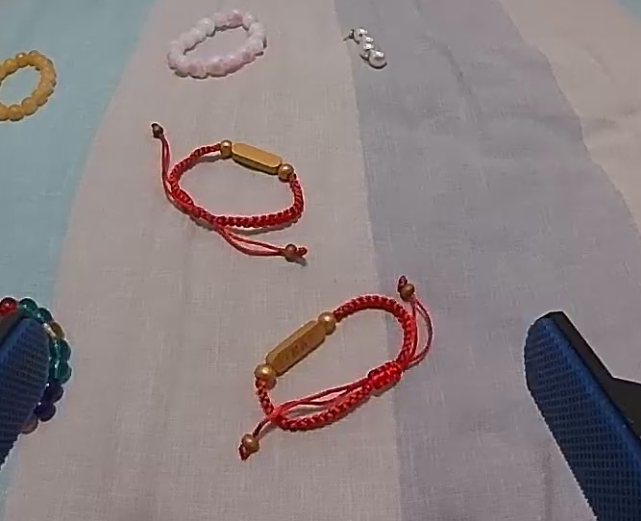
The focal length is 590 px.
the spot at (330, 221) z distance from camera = 0.284 m.
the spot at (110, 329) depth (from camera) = 0.241 m.
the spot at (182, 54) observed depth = 0.362 m.
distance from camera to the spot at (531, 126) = 0.340 m.
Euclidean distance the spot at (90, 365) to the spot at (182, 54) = 0.222 m.
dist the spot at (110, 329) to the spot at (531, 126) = 0.263 m.
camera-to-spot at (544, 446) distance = 0.217 m.
